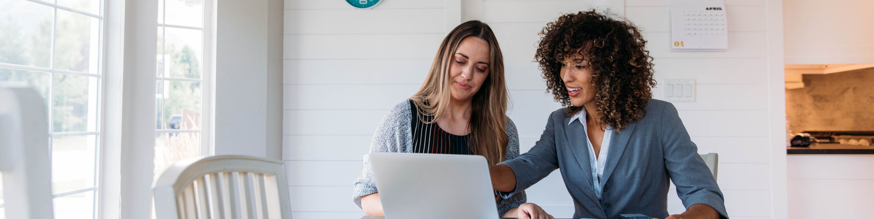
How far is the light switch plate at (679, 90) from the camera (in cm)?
231.6
